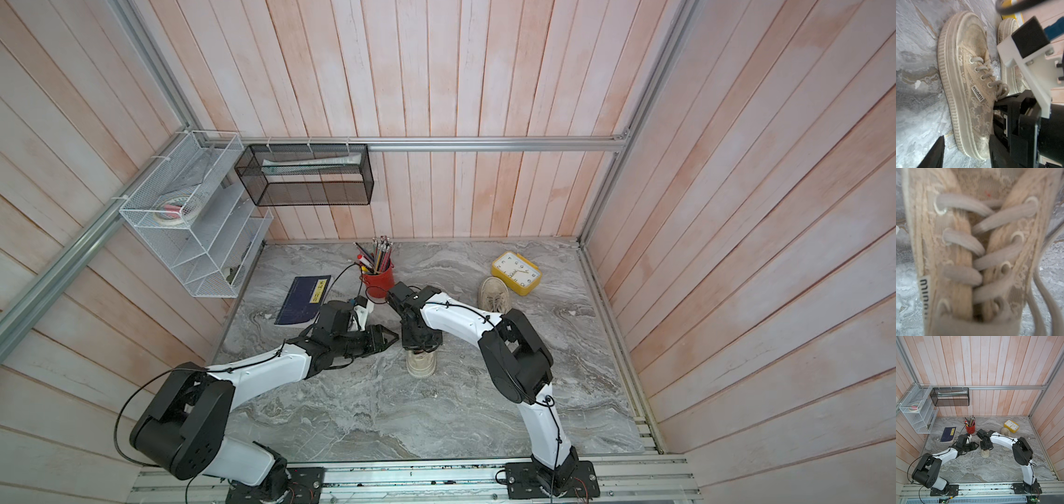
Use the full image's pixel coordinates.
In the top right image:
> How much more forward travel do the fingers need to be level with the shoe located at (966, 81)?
approx. 6.5 centimeters
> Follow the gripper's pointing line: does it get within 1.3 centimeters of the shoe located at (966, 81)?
no
